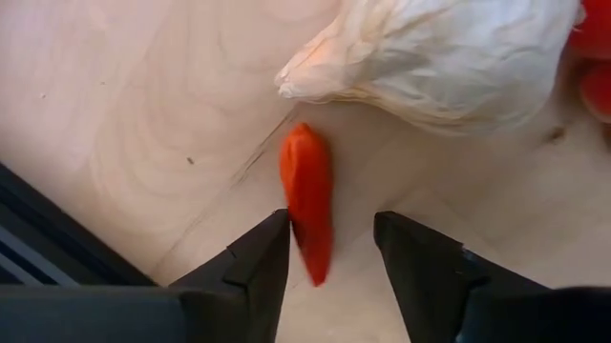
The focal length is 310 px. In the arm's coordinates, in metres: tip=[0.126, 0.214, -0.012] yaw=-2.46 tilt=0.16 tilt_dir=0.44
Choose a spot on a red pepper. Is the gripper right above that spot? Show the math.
Red pepper: pixel (309, 198)
Going straight down, the gripper lands at: (336, 228)
Gap right in the picture ~ -0.008 m
Gap up in the picture ~ 0.014 m
Picture right, in the arm's axes = (cos(yaw), sin(yaw)) = (cos(-2.46), sin(-2.46)) = (-0.777, -0.630)
Picture up, in the arm's axes = (-sin(yaw), cos(yaw)) = (0.630, -0.777)
Move = gap right * picture right + gap up * picture up = -0.008 * (-0.777, -0.630) + 0.014 * (0.630, -0.777) = (0.015, -0.006) m
Goal = tip + move = (0.126, 0.214) + (0.015, -0.006) = (0.141, 0.208) m
Distance to move = sqrt(0.015**2 + (-0.006)**2) = 0.016 m
Lined up (within 0.02 m)? 0.016 < 0.02, so yes
